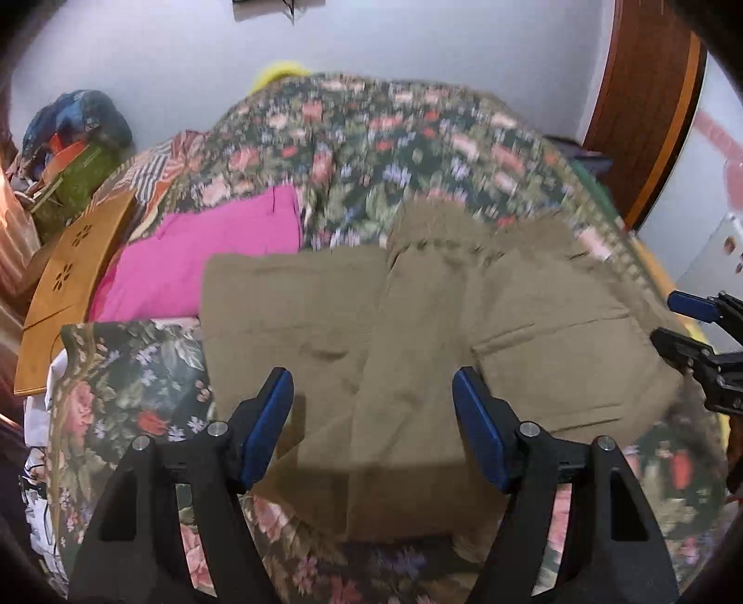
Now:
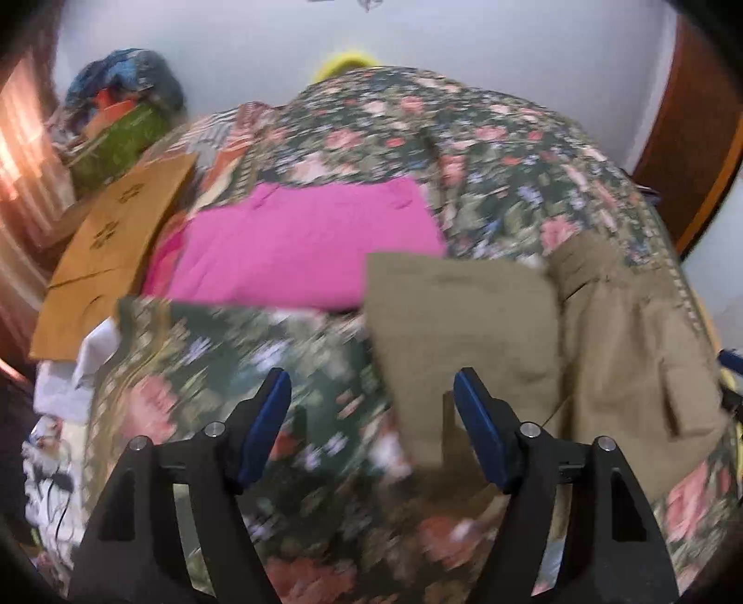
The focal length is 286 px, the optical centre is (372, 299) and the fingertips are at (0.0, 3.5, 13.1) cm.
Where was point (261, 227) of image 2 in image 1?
[165, 252]
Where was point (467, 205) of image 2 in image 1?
[334, 198]
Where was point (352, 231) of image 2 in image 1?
[233, 242]
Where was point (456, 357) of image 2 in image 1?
[269, 343]
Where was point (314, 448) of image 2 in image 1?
[178, 429]
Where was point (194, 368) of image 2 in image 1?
[105, 372]
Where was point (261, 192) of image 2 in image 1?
[165, 222]
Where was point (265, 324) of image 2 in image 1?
[153, 331]
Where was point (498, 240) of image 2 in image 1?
[355, 227]
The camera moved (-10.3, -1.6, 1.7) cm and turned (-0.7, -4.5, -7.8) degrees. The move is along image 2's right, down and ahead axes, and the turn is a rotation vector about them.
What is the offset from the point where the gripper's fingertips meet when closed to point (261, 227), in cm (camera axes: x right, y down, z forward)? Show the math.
In image 1: (165, 252)
Lens distortion: too large to triangulate
Depth by eye ≈ 25.6 cm
Right of the camera ≈ -10.8 cm
Down from the camera ≈ -6.9 cm
From the fingertips = (right, down, depth) − fingertips = (-10.8, -6.9, 25.6) − (0.0, 3.5, 13.1) = (-10.8, -10.4, 12.5) cm
Between the fingers? no
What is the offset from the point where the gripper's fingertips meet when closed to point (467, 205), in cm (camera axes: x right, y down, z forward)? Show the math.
In image 1: (334, 198)
Lens distortion: too large to triangulate
Depth by eye ≈ 27.2 cm
Right of the camera ≈ 9.8 cm
Down from the camera ≈ -9.7 cm
From the fingertips = (right, down, depth) − fingertips = (9.8, -9.7, 27.2) − (0.0, 3.5, 13.1) = (9.8, -13.2, 14.1) cm
Between the fingers? no
